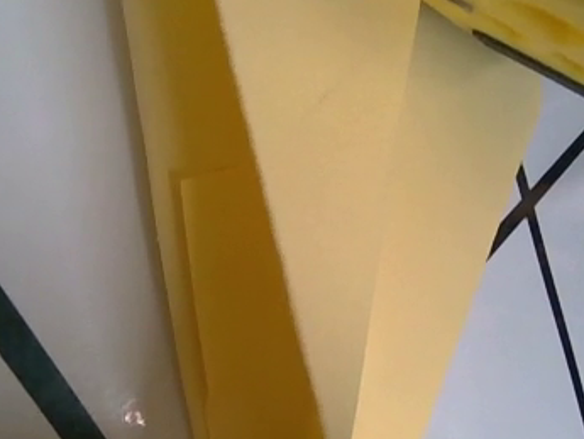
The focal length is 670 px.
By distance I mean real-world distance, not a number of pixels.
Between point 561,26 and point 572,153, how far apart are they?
0.100m

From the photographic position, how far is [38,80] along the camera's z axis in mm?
73

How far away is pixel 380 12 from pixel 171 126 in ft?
0.096

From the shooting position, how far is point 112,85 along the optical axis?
0.257 ft

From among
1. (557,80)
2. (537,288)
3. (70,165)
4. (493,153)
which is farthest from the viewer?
(537,288)

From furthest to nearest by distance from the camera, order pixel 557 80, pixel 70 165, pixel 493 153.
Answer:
1. pixel 493 153
2. pixel 557 80
3. pixel 70 165

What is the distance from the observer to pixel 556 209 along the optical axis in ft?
0.492

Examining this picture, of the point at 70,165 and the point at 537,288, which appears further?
the point at 537,288

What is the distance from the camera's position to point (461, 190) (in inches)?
4.62

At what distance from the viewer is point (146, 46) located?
78mm

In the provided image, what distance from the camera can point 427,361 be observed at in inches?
4.45

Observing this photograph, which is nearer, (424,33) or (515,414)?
(424,33)

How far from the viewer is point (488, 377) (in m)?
0.130

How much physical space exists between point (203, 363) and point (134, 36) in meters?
0.039

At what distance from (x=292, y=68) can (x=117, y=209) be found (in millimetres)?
26

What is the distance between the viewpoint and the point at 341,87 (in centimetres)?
8.3

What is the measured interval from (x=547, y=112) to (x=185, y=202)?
9.8cm

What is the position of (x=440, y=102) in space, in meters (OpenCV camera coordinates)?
(0.025, -0.019, 0.112)

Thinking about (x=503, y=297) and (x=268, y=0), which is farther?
(x=503, y=297)

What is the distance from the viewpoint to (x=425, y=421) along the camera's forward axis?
0.114 metres

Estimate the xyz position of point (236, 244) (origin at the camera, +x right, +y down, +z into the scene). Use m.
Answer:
(-0.007, 0.003, 0.080)

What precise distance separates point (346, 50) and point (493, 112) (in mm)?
49

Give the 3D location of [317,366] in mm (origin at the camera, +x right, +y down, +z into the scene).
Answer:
(3, 18, 81)
